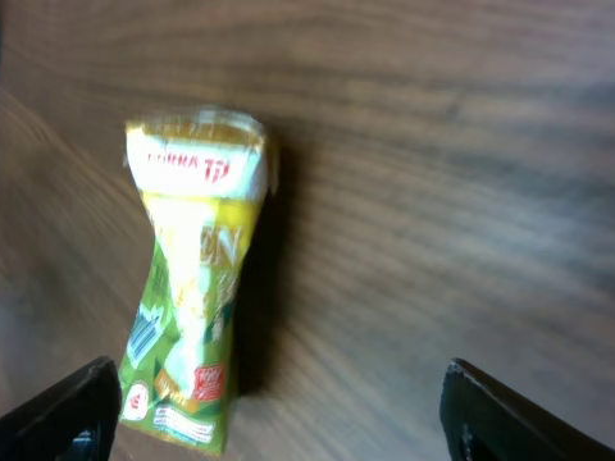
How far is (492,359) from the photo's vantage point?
136 millimetres

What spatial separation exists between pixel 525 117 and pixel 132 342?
0.164 m

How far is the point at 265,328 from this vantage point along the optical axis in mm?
191

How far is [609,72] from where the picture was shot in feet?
0.379

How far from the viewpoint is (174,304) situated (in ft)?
0.491

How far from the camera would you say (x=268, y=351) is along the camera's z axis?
191 millimetres

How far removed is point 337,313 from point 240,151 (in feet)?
0.248

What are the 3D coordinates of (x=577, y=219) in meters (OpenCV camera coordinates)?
(0.076, -0.003, 0.122)

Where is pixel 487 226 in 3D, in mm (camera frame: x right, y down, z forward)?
(56, -1, 135)

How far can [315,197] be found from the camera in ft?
0.561

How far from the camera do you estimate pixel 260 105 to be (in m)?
0.185

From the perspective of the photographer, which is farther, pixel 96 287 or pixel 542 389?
pixel 96 287

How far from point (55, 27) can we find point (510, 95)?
31.9 cm

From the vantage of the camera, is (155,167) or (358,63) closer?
(155,167)

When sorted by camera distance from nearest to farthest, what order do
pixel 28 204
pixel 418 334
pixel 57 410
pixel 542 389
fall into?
pixel 57 410
pixel 542 389
pixel 418 334
pixel 28 204

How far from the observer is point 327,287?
0.170 m

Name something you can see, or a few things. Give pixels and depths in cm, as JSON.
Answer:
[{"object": "packet", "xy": [194, 274], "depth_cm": 14.2}]

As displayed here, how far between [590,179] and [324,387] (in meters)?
0.119
